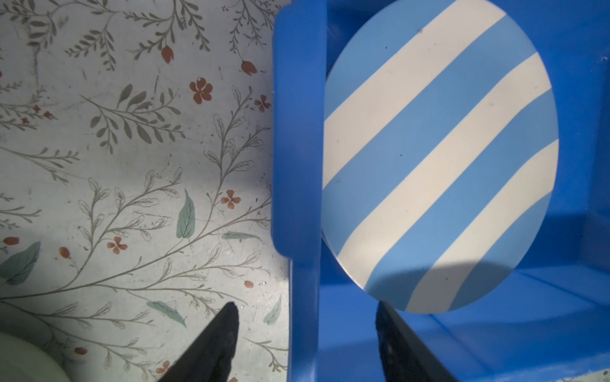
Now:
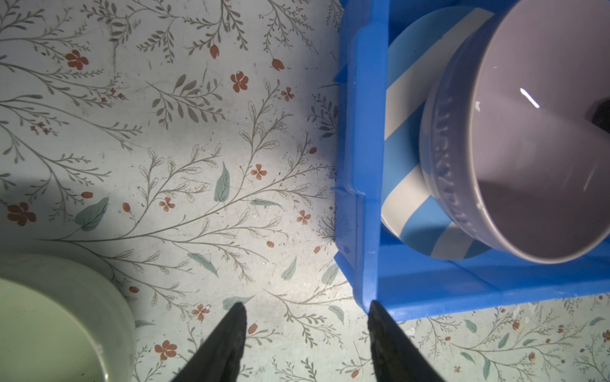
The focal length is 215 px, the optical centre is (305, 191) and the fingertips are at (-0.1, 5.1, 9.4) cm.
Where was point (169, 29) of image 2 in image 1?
[106, 27]
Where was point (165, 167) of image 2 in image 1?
[112, 200]
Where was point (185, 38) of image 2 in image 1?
[128, 38]
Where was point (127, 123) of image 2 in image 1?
[59, 148]
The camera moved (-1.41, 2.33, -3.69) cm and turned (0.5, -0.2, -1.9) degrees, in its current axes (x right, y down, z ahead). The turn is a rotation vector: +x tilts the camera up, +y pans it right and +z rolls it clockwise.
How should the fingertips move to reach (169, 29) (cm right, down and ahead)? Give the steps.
Match in image 1: (106, 27)
Lens distortion: small
Without the rotation = (106, 27) rotated by (-0.5, 0.2, 1.9) degrees = (114, 24)
Parallax in x = 114 − 169 = -55 px
Pixels from centre = 114 − 305 = -191 px
Depth = (focal length × move right − pixels from centre × move ahead) ÷ parallax = (215 × (-1.41) − (-191) × (-3.69)) ÷ (-55) = (-303.15 − 704.79) ÷ (-55) = -1007.94 ÷ (-55) = 18.3 cm
Right of the camera ≈ -11.6 cm
Down from the camera ≈ -12.9 cm
From the fingertips = (right, down, depth) − fingertips = (-11.6, -12.9, 18.3) − (-0.1, 5.1, 9.4) = (-11.5, -18.0, 8.9) cm
Between the fingers? no
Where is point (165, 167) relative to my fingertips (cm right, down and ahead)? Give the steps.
Match in image 1: (112, 200)
Lens distortion: small
Without the rotation = (112, 200) rotated by (-0.5, 0.2, 1.9) degrees = (113, 195)
Parallax in x = 113 − 165 = -52 px
Pixels from centre = 113 − 305 = -192 px
Depth = (focal length × move right − pixels from centre × move ahead) ÷ parallax = (215 × (-1.41) − (-192) × (-3.69)) ÷ (-52) = (-303.15 − 708.48) ÷ (-52) = -1011.63 ÷ (-52) = 19.5 cm
Right of the camera ≈ -12.8 cm
Down from the camera ≈ -2.0 cm
From the fingertips = (right, down, depth) − fingertips = (-12.8, -2.0, 19.5) − (-0.1, 5.1, 9.4) = (-12.7, -7.1, 10.1) cm
Between the fingers? no
